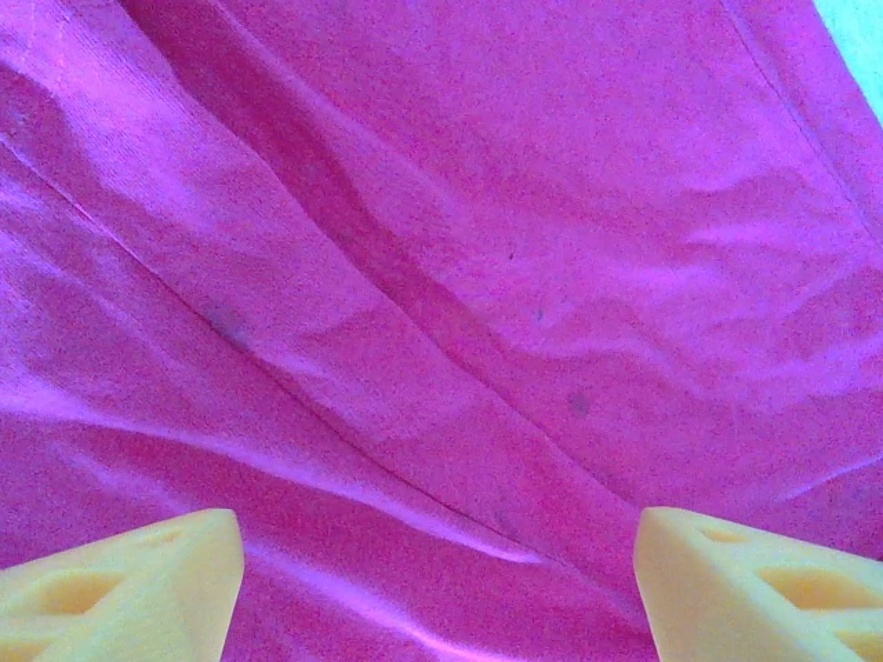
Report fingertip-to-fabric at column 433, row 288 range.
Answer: 3.5 in
